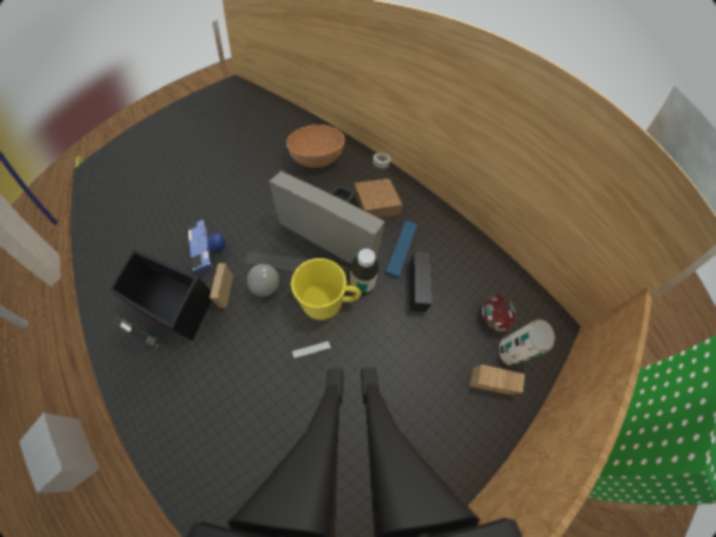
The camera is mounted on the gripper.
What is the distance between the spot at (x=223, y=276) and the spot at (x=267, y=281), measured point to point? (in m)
0.103 metres
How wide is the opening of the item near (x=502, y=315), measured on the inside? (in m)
0.081 metres
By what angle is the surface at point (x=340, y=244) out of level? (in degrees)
90°
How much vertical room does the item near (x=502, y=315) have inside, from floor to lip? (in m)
0.024 metres
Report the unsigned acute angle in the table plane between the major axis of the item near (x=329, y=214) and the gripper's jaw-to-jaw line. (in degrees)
33°
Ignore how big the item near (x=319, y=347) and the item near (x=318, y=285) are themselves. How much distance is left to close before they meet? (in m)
0.047 metres
